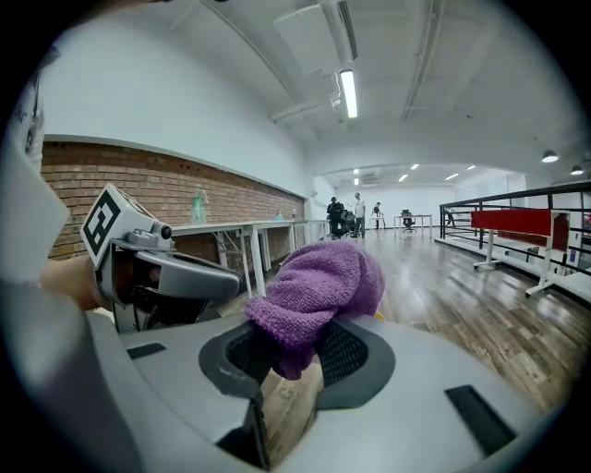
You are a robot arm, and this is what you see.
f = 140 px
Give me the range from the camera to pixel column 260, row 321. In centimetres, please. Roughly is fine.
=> Depth: 7 centimetres.
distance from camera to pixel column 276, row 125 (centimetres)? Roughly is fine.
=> It's 237 centimetres away.
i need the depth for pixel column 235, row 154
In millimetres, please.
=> Approximately 1546 millimetres.
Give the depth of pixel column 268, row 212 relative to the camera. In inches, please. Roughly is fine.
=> Roughly 92 inches.
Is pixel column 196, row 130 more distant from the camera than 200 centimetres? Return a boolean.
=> False
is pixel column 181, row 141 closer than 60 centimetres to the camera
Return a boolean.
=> False
